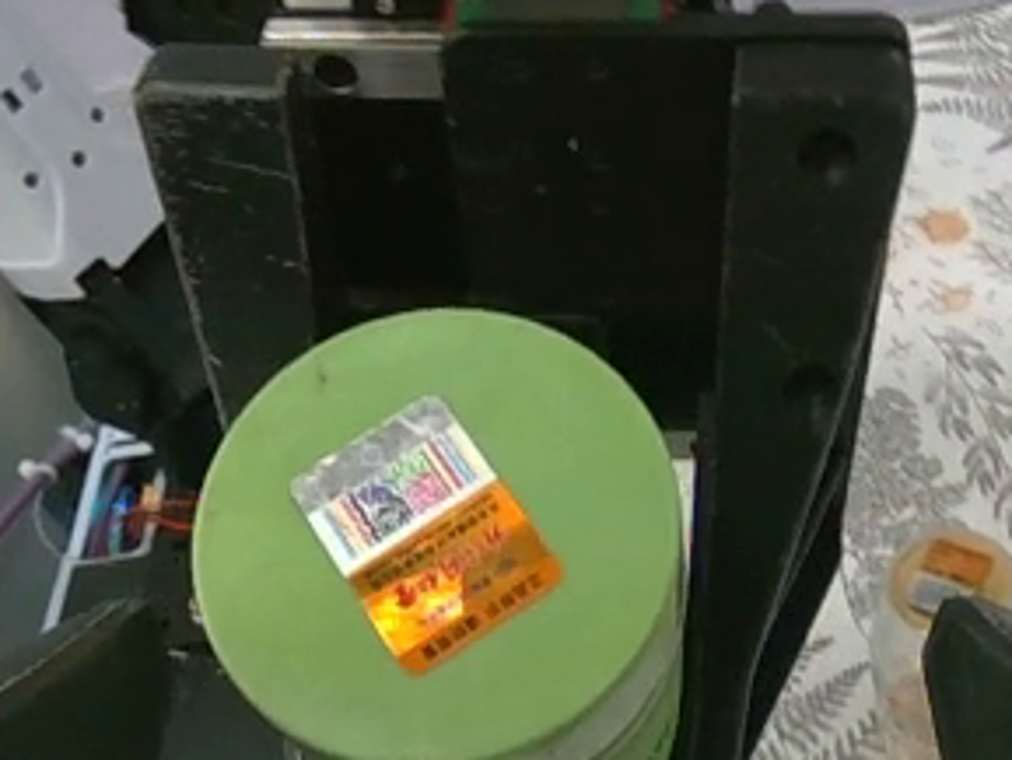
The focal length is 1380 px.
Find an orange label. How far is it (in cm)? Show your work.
Location: (481, 565)
Edge pixels: (380, 629), (532, 530)
Apparent span = sqrt((532 - 380)^2 + (629 - 530)^2) = 181 px
Physical span ≈ 1.7 cm
Depth = focal length * physical span / apparent span = 1380 * 1.7 / 181 = 13.0 cm
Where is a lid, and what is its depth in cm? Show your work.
Location: (544, 453)
Edge pixels: (194, 541), (681, 541)
Apparent span = 681 - 194 = 487 px
Physical span ≈ 4.8 cm
Depth = focal length * physical span / apparent span = 1380 * 4.8 / 487 = 13.6 cm
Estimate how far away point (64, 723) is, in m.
0.12
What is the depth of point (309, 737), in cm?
12.7
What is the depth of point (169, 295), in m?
0.50
